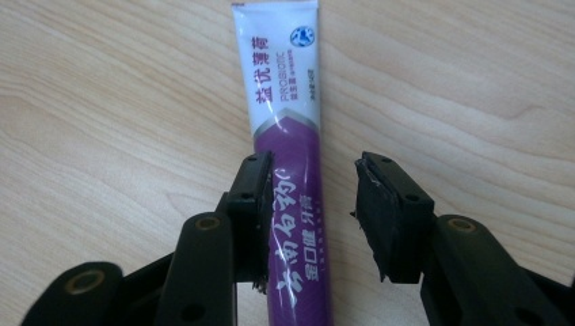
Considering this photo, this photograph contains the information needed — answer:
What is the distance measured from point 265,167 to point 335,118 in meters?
0.078

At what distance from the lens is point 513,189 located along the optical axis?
0.150 metres

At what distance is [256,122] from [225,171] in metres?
0.036

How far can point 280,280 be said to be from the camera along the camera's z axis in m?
0.128

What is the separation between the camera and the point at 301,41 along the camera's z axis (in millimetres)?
151

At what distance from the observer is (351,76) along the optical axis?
0.159m

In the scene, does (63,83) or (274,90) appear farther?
(63,83)

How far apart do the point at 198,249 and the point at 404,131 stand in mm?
128

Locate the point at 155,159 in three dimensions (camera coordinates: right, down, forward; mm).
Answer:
(-73, -2, 163)

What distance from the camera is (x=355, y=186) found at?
0.511 feet

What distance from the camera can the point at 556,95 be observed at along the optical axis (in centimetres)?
15.2

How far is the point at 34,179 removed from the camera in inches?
6.57

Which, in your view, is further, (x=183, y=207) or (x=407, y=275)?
(x=183, y=207)

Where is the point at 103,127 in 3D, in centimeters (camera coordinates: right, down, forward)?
(-10.4, -2.0, 16.6)

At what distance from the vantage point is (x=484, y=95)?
154 mm

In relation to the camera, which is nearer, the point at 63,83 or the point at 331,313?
the point at 331,313

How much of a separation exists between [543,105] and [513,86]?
0.018 metres

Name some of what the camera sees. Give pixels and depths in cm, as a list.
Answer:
- toothpaste tube (288,169): 13.5 cm
